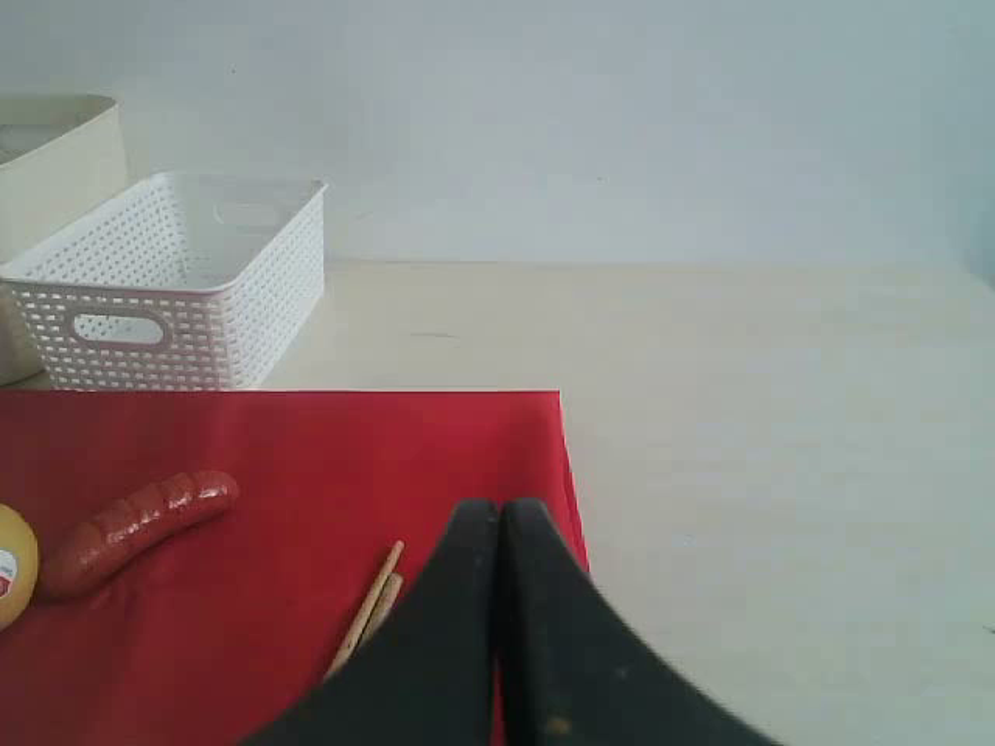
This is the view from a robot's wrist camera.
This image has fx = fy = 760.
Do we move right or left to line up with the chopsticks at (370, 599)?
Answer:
Hmm, left.
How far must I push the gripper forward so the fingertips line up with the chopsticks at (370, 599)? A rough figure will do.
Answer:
0.19 m.
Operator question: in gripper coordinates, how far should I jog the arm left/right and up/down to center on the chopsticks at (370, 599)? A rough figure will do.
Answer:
Move the gripper 0.06 m to the left and 0.16 m down.
